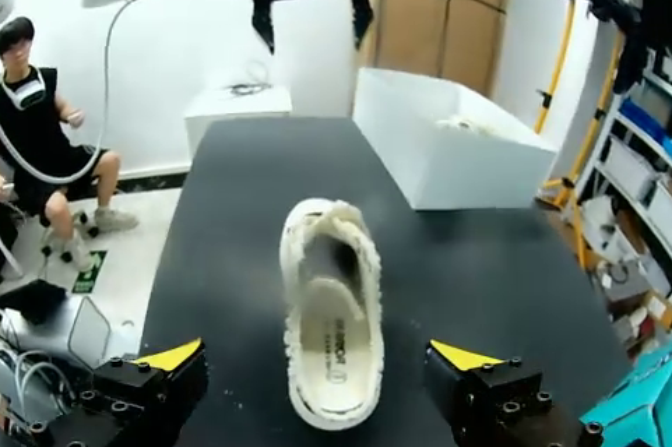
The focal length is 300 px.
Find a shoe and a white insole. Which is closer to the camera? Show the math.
Shoe: pixel (327, 250), depth ≈ 27.5 cm
White insole: pixel (337, 365), depth ≈ 23.6 cm
Comparison: 23.6 < 27.5
Answer: white insole
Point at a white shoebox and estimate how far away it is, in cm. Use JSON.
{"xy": [492, 162], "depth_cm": 39.4}
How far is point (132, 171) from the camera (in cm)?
157.3
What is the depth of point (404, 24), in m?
1.066
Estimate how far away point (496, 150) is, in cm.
37.7
